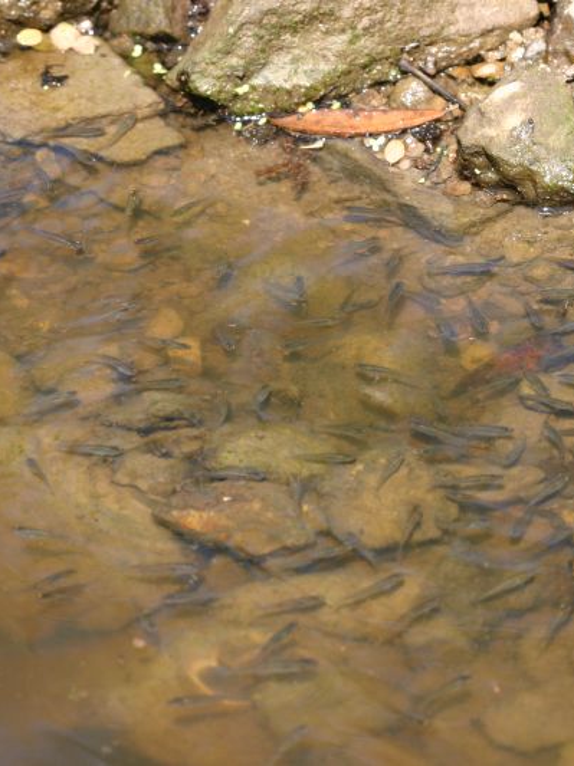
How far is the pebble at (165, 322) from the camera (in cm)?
515.2
